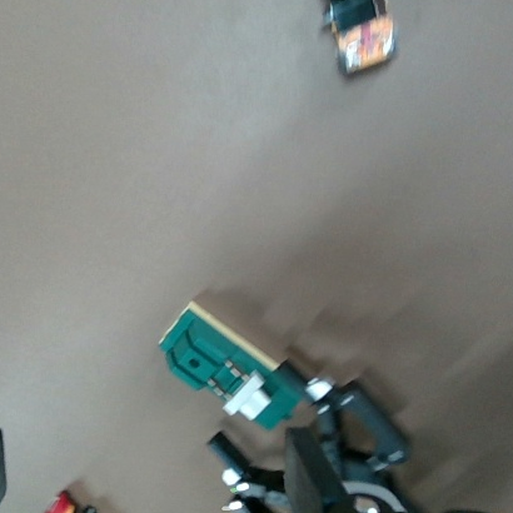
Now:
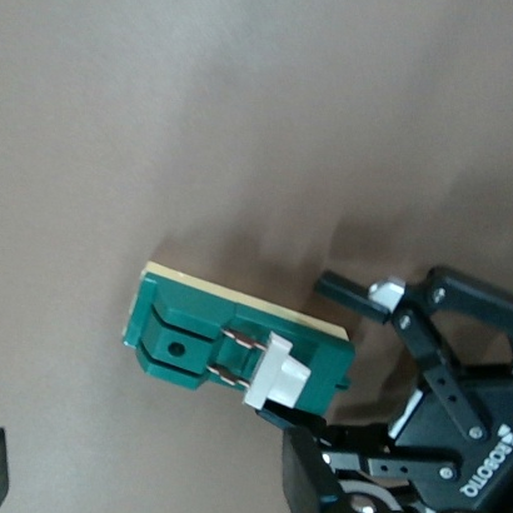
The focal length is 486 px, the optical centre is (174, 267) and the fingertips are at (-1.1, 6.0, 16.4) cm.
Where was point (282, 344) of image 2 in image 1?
[257, 381]
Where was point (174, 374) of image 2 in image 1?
[187, 377]
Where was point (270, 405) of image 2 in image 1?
[239, 415]
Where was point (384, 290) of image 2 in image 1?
[318, 385]
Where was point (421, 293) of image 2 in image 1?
[338, 394]
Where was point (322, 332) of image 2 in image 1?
[285, 380]
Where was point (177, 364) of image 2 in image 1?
[191, 372]
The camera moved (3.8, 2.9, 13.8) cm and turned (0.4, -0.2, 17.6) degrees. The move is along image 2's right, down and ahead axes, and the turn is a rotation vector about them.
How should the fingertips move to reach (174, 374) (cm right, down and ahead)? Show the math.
Match in image 1: (187, 377)
Lens distortion: small
With the camera's turn undone = (187, 377) rotated by (-0.4, 0.2, -17.6) degrees = (222, 371)
Shift in x = 222 - 174 = 48 px
Pixels from centre = 222 - 174 = 48 px
Depth = (focal length × move right - pixels from centre × move ahead) / shift = (486 × 3.8 - 48 × 13.8) / 48 = (1846.8 - 662.4) / 48 = 1184.4 / 48 = 24.7 cm
Right of the camera = (x - centre x) × depth / focal length = (174 - 174) × 24.7 / 486 = 0.0 cm
Down from the camera = (y - centre y) × depth / focal length = (374 - 267) × 24.7 / 486 = 5.4 cm
Offset = (right, down, depth) - fingertips = (0.0, 5.4, 24.7) - (-1.1, 6.0, 16.4) = (1.1, -0.6, 8.3) cm
Between the fingers? no
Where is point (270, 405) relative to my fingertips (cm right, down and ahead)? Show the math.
Match in image 1: (239, 415)
Lens distortion: small
With the camera's turn undone = (239, 415) rotated by (-0.4, 0.2, -17.6) degrees = (283, 392)
Shift in x = 283 - 270 = 13 px
Pixels from centre = 283 - 174 = 109 px
Depth = (focal length × move right - pixels from centre × move ahead) / shift = (486 × 3.8 - 109 × 13.8) / 13 = (1846.8 - 1504.2) / 13 = 342.6 / 13 = 26.4 cm
Right of the camera = (x - centre x) × depth / focal length = (270 - 174) × 26.4 / 486 = 5.2 cm
Down from the camera = (y - centre y) × depth / focal length = (405 - 267) × 26.4 / 486 = 7.5 cm
Offset = (right, down, depth) - fingertips = (5.2, 7.5, 26.4) - (-1.1, 6.0, 16.4) = (6.3, 1.5, 10.0) cm
Between the fingers? no
